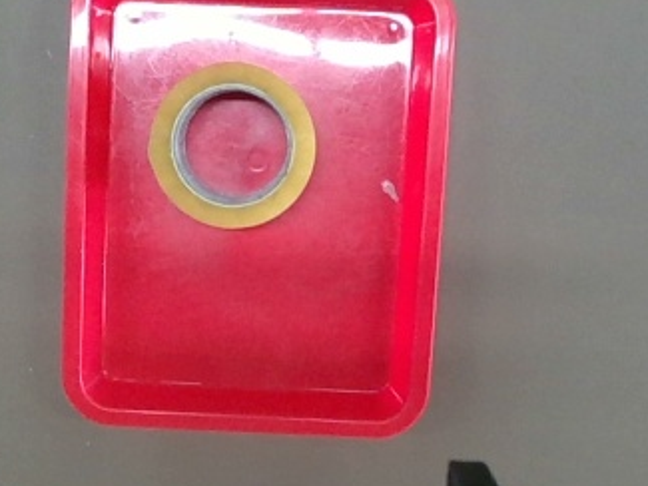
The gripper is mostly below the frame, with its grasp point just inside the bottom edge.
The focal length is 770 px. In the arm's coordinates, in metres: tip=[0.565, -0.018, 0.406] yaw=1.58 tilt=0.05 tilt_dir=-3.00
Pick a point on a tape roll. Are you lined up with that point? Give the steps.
Tape roll: pixel (218, 210)
Going straight down, the gripper lands at: (262, 240)
Gap right in the image ≈ -0.028 m
Gap up in the image ≈ 0.027 m
Image right, in the arm's axes = (cos(yaw), sin(yaw)) = (cos(1.58), sin(1.58)) = (-0.009, 1.000)
Image up, in the arm's axes = (-sin(yaw), cos(yaw)) = (-1.000, -0.009)
Move = gap right × image right + gap up × image up = -0.028 × (-0.009, 1.000) + 0.027 × (-1.000, -0.009) = (-0.027, -0.028) m
New position = tip + move = (0.565, -0.018) + (-0.027, -0.028) = (0.538, -0.046) m
Distance to move = √((-0.027)² + (-0.028)²) = 0.039 m
Lined up (within 0.02 m)? 0.039 ≥ 0.02, so no
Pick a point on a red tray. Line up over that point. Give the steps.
Red tray: pixel (218, 315)
Going straight down, the gripper lands at: (262, 240)
Gap right in the image ≈ -0.034 m
Gap up in the image ≈ -0.057 m
Image right, in the arm's axes = (cos(yaw), sin(yaw)) = (cos(1.58), sin(1.58)) = (-0.009, 1.000)
Image up, in the arm's axes = (-sin(yaw), cos(yaw)) = (-1.000, -0.009)
Move = gap right × image right + gap up × image up = -0.034 × (-0.009, 1.000) + (-0.057) × (-1.000, -0.009) = (0.057, -0.033) m
New position = tip + move = (0.565, -0.018) + (0.057, -0.033) = (0.622, -0.051) m
Distance to move = √(0.057² + (-0.033)²) = 0.066 m
Lined up to begin with (within 0.02 m)? 0.066 ≥ 0.02, so no
